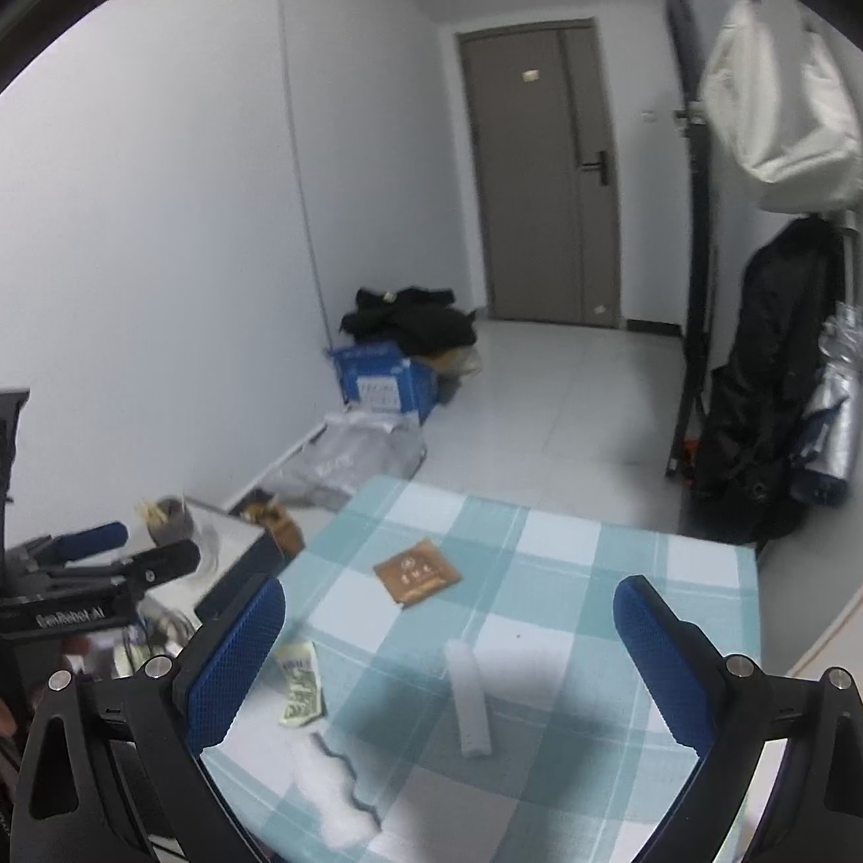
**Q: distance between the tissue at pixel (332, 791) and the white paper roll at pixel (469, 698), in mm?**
Approx. 122mm

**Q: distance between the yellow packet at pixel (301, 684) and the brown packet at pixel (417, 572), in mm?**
Approx. 149mm

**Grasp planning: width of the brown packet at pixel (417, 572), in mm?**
Approx. 64mm

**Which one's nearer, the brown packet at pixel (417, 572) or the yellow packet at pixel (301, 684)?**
The yellow packet

